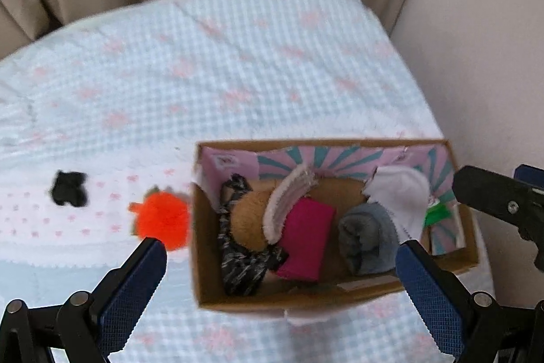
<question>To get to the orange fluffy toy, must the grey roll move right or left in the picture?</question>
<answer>left</answer>
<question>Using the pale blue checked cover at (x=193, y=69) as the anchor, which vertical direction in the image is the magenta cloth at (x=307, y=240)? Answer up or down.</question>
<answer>down</answer>
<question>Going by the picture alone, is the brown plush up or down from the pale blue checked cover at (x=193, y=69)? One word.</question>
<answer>down</answer>
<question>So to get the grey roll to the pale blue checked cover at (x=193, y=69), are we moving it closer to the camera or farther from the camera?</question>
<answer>farther</answer>
